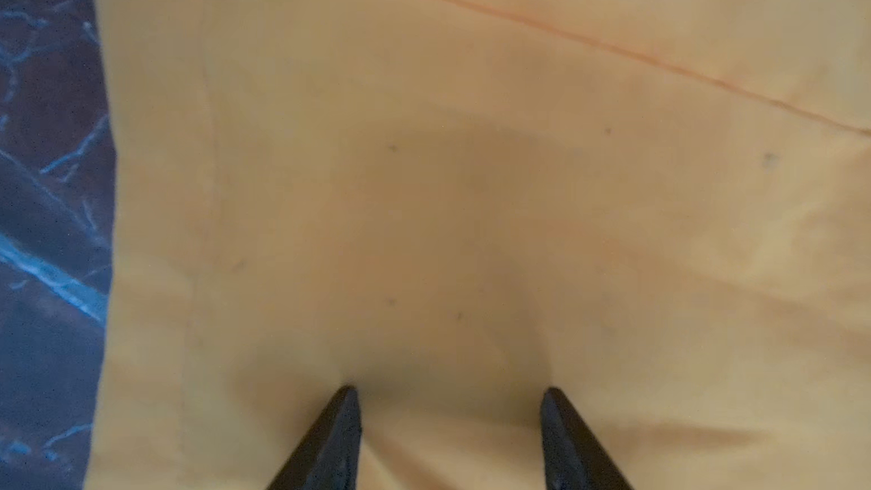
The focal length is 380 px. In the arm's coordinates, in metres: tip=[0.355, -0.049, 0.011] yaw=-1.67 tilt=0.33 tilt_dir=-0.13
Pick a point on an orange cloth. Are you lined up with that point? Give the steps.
Orange cloth: at (575, 124)
Where the gripper would land: (450, 409)
Offset right in the image ≈ 0.028 m
Offset up in the image ≈ 0.066 m
Image right, in the arm's axes = (cos(yaw), sin(yaw)) = (cos(-1.67), sin(-1.67)) = (-0.099, -0.995)
Image up, in the arm's axes = (-sin(yaw), cos(yaw)) = (0.995, -0.099)
Move = offset right * image right + offset up * image up = 0.028 * (-0.099, -0.995) + 0.066 * (0.995, -0.099) = (0.063, -0.034) m
Target = tip + move = (0.355, -0.049) + (0.063, -0.034) = (0.418, -0.083) m
Distance to move = sqrt(0.063^2 + (-0.034)^2) = 0.072 m
Lined up (within 0.02 m)? 0.072 >= 0.02, so no
